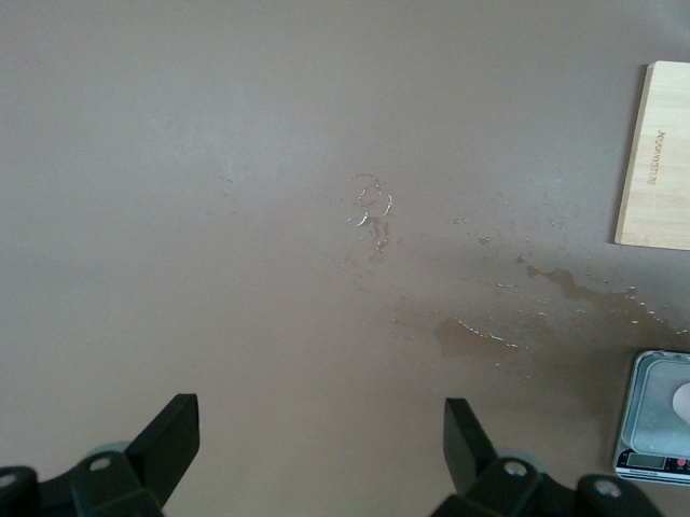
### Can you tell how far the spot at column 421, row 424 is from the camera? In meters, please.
Maybe 0.637 meters.

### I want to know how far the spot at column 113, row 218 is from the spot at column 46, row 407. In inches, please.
Straight line: 12.8 inches.

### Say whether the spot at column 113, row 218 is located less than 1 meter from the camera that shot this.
Yes.

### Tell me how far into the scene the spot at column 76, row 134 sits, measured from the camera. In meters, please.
0.581 meters.

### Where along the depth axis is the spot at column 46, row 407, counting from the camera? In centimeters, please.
64.9 centimeters.

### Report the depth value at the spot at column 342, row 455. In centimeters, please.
About 64.9 centimeters from the camera.

